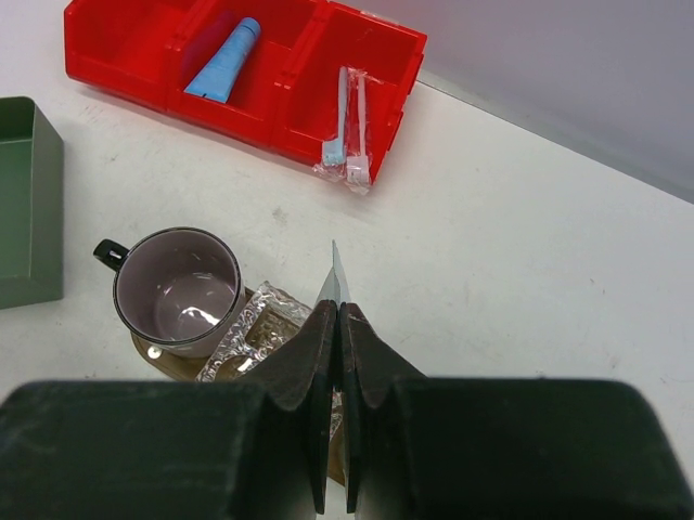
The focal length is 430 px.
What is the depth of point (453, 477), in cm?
2.9
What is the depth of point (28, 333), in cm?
38.9
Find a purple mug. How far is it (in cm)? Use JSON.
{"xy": [179, 297], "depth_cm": 38.3}
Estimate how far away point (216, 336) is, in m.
0.30
